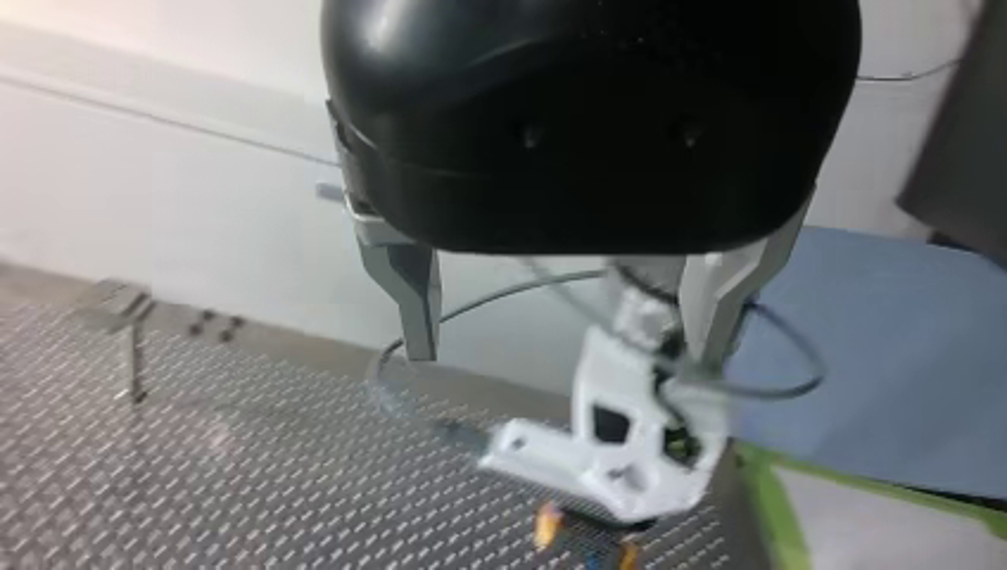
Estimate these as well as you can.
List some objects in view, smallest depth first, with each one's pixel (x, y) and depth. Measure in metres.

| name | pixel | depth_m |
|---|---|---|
| gray metal bracket | [110, 307] | 0.513 |
| blue panel | [910, 336] | 0.978 |
| dark gray panel | [958, 188] | 1.183 |

